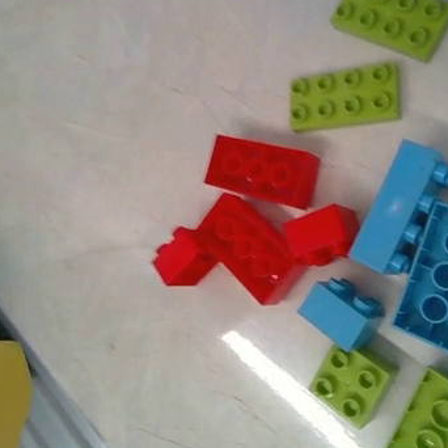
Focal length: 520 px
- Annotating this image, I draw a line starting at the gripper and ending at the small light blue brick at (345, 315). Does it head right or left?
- Right.
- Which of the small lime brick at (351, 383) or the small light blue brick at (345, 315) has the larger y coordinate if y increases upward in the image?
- The small light blue brick.
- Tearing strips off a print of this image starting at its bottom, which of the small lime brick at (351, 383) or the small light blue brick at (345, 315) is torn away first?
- The small lime brick.
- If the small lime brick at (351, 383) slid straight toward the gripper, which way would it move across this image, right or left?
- Left.
